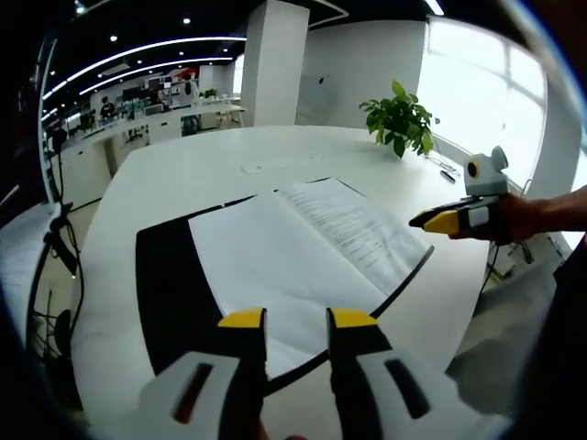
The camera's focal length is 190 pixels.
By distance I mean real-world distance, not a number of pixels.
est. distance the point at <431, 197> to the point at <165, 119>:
2394mm
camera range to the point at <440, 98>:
1481mm
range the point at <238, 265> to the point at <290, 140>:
683mm
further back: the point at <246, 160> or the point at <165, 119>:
the point at <165, 119>
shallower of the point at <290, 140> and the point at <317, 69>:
the point at <290, 140>
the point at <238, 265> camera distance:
252mm
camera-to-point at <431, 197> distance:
521mm
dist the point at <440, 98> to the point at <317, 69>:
2184mm
